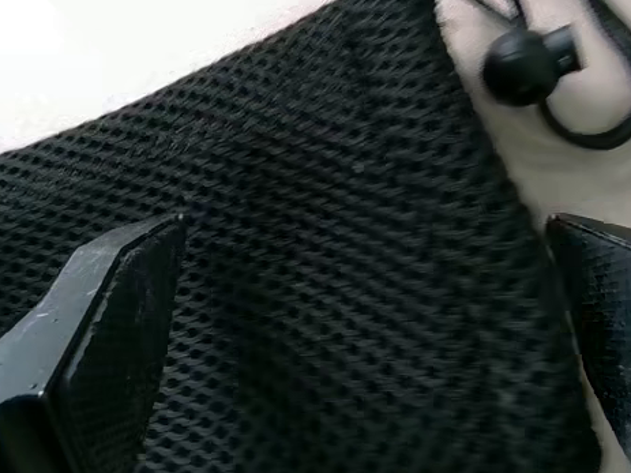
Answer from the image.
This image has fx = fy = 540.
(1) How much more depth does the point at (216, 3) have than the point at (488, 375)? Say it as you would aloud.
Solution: Four centimetres
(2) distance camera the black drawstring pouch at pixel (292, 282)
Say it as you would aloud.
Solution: Ten centimetres
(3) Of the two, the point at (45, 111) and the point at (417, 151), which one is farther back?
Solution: The point at (45, 111)
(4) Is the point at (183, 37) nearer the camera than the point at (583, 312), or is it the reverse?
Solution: The point at (583, 312)
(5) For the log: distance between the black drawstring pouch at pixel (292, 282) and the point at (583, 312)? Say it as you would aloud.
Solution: Five centimetres
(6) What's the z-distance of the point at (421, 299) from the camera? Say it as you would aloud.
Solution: Nine centimetres
